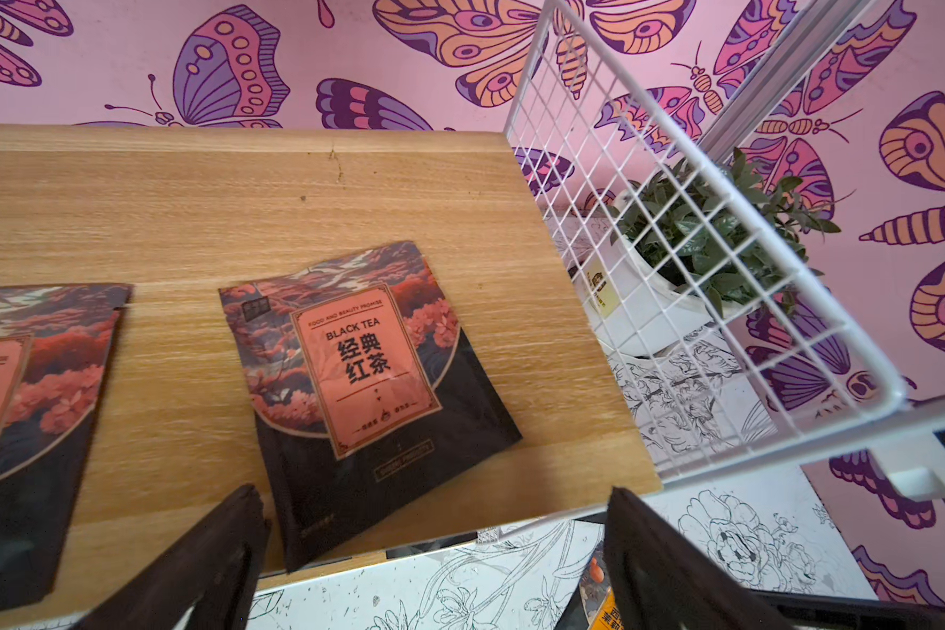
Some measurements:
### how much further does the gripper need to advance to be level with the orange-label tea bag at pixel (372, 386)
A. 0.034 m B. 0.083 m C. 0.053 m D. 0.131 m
A

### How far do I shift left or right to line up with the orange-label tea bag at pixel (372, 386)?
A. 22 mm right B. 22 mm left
B

